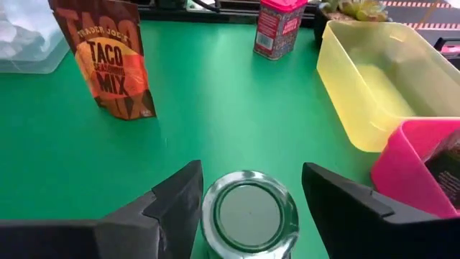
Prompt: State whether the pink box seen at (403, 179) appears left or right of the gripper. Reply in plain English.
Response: Right, I think.

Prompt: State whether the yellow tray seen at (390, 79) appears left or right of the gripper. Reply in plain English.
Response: Right, I think.

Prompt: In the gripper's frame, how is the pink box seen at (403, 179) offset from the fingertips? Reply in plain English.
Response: Measured from the fingertips in the tool frame, the pink box seen at (403, 179) lies 0.137 m to the right, 0.054 m down and 0.077 m forward.

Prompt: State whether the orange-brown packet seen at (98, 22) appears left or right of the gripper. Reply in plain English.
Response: Left, I think.

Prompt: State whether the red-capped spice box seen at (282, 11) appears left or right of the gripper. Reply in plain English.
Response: Right, I think.

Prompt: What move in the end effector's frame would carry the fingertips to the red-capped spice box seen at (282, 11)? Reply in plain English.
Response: You'd move 0.054 m to the right, 0.096 m up and 0.251 m forward.

